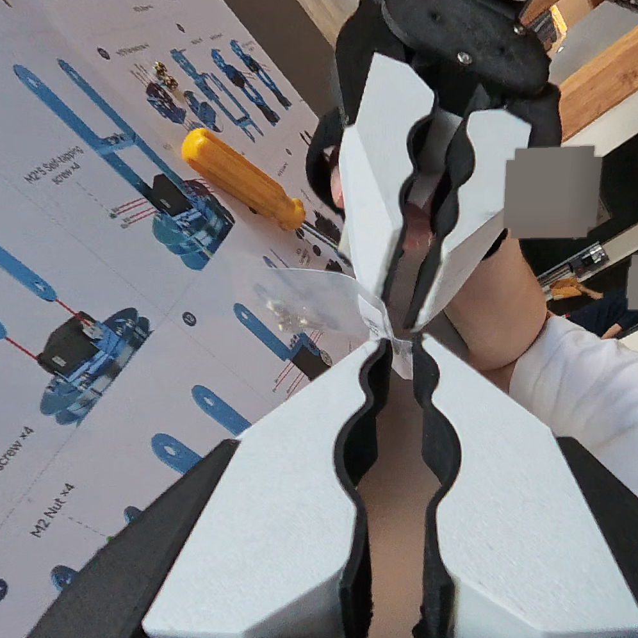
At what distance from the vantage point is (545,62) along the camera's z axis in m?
0.22

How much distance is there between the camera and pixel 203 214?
0.743 ft

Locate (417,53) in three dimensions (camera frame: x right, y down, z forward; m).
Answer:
(0.040, -0.098, 0.207)

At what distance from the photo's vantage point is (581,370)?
0.40 metres

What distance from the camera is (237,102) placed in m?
0.35

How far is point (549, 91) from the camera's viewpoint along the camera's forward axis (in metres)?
0.22

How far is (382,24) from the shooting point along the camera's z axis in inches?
8.32

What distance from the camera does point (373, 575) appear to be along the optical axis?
0.20 meters

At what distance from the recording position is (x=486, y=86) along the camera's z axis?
0.21 meters

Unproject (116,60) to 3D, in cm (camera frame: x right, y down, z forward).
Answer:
(-8.5, -11.1, 26.8)

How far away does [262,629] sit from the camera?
0.203ft

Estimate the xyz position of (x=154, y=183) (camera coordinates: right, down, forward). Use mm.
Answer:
(-57, -47, 214)
